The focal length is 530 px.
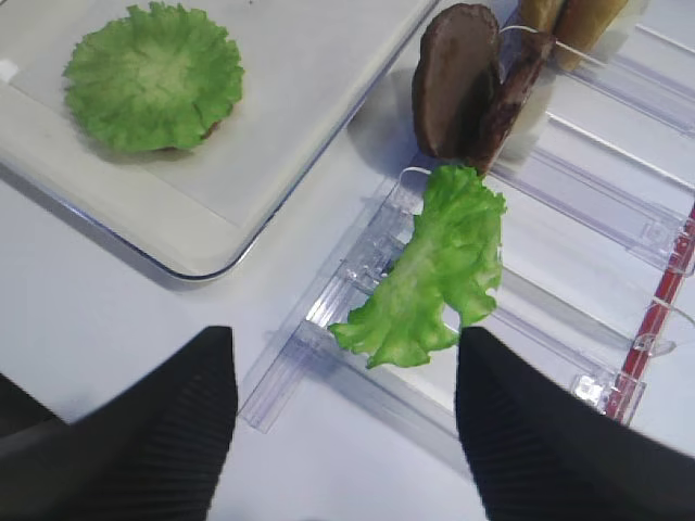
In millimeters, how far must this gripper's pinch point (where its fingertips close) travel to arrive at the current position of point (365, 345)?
123

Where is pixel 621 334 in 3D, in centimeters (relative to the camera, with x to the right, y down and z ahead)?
(16.1, 5.4, 31.7)

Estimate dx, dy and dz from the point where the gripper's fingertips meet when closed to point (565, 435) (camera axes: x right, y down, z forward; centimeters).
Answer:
(3.0, 0.1, -4.9)

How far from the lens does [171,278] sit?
324 millimetres

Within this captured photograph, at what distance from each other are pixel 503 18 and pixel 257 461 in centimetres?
35.1

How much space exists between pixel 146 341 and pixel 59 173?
13.0 cm

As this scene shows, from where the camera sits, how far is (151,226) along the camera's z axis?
335 mm

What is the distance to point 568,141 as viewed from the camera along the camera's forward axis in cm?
36.6

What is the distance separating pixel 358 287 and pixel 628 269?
0.552ft

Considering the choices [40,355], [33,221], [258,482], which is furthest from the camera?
[33,221]

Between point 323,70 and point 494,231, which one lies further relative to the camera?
point 323,70

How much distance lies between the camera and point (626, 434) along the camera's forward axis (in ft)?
0.25

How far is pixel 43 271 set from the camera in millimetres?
323

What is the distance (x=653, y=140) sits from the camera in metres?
0.37

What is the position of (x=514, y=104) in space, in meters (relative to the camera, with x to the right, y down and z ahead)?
(0.084, -0.072, 0.274)

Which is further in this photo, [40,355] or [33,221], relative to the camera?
[33,221]

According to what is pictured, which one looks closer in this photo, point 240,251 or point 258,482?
point 258,482

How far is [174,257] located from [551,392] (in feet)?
0.91

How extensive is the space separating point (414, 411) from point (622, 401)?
0.12m

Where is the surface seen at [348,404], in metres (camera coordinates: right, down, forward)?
(-0.001, 0.090, 0.298)

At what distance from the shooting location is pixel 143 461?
71 mm

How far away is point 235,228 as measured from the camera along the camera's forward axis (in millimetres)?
334

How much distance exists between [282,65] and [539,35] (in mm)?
178

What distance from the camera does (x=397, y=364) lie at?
0.23 meters

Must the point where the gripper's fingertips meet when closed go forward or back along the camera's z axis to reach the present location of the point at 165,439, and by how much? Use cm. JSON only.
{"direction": "back", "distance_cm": 4.3}

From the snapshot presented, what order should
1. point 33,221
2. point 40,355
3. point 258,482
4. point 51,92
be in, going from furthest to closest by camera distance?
point 51,92, point 33,221, point 40,355, point 258,482

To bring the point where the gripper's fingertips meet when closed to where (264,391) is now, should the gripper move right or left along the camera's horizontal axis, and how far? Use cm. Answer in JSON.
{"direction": "left", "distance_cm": 4.8}
